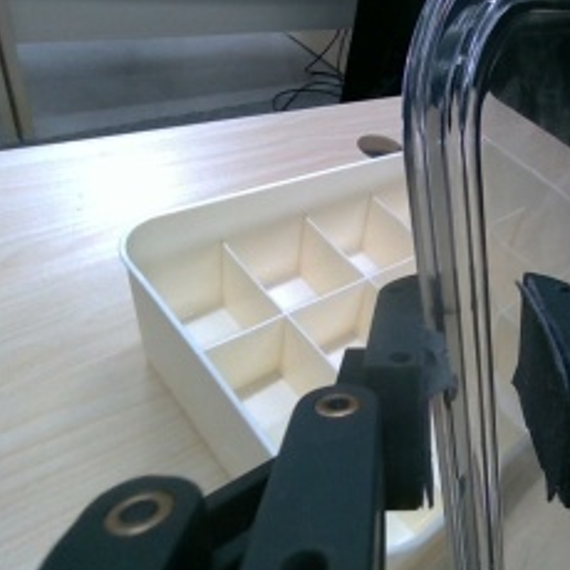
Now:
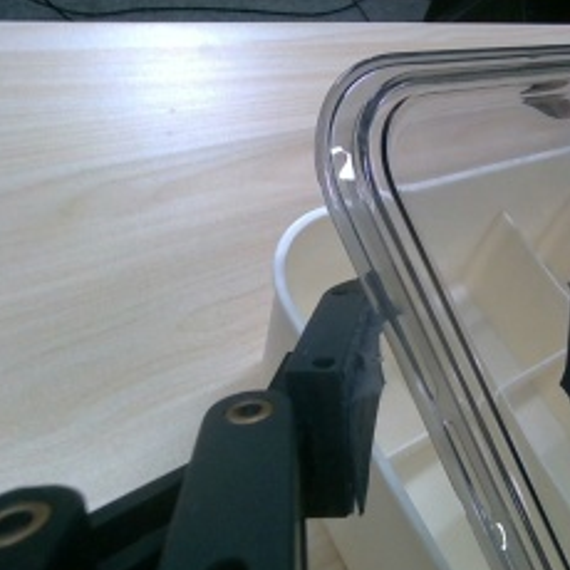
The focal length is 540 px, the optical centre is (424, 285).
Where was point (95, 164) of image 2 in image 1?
[25, 234]
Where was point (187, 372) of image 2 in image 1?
[94, 346]
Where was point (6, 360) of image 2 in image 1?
out of view
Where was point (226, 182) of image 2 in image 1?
[121, 233]
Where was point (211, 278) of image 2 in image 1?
[111, 291]
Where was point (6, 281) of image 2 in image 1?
out of view
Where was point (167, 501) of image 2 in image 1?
on the gripper
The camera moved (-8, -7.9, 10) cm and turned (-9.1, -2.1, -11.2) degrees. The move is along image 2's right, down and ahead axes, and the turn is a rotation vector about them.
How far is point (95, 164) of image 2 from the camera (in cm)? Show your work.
In image 1: (25, 234)
Lens distortion: small
With the camera's turn undone = (25, 234) rotated by (9.1, 2.1, 11.2) degrees = (66, 72)
Disparity in y = 72 - 164 = -92 px
Pixels from centre = 72 - 285 = -213 px
Depth = (focal length · move down - pixels from centre · move ahead) / disparity = (540 · (-7.9) - (-213) · 10) / (-92) = (-4266 - (-2130)) / (-92) = -2136 / (-92) = 23.2 cm
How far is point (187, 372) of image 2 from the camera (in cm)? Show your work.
In image 1: (94, 346)
Lens distortion: small
With the camera's turn undone = (94, 346) rotated by (9.1, 2.1, 11.2) degrees = (122, 198)
Disparity in y = 198 - 372 = -174 px
Pixels from centre = 198 - 285 = -87 px
Depth = (focal length · move down - pixels from centre · move ahead) / disparity = (540 · (-7.9) - (-87) · 10) / (-174) = (-4266 - (-870)) / (-174) = -3396 / (-174) = 19.5 cm
